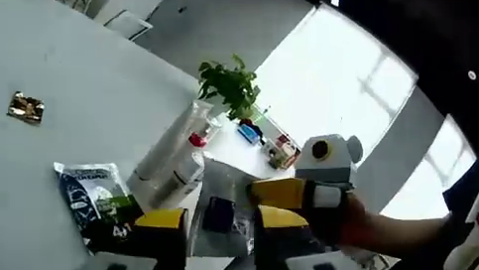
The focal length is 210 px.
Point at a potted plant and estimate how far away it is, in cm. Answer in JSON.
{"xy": [230, 88], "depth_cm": 107.0}
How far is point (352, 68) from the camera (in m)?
2.228
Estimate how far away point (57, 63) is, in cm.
39.1
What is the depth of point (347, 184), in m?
0.210
